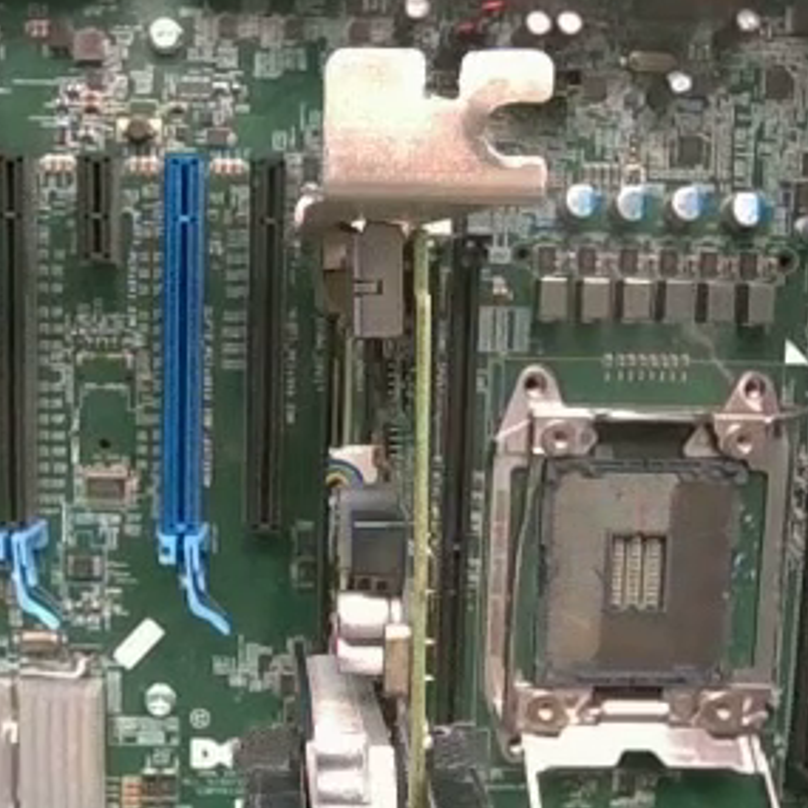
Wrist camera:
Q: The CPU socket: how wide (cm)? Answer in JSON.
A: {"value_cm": 7.8}
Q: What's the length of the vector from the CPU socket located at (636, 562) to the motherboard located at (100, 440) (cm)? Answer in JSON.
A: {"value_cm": 13.9}
